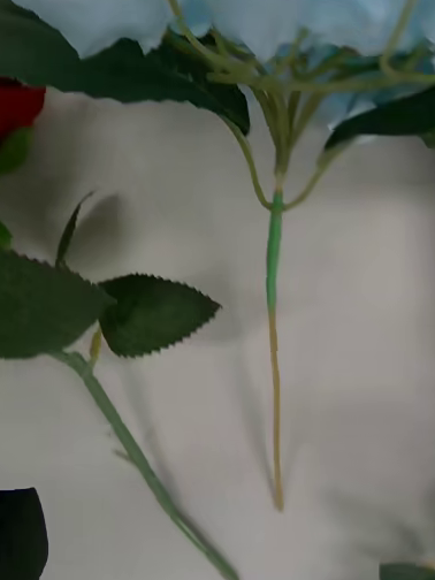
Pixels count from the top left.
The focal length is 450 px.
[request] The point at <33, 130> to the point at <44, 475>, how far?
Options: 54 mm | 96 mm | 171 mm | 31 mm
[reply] 171 mm
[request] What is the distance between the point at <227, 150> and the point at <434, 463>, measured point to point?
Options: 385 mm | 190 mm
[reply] 190 mm
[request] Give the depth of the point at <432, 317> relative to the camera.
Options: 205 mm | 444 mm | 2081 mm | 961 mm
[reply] 205 mm
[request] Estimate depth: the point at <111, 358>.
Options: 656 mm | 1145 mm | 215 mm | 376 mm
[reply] 215 mm
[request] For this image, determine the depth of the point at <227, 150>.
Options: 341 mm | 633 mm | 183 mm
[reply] 183 mm
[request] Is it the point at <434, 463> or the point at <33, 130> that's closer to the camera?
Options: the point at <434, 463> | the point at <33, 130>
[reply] the point at <33, 130>
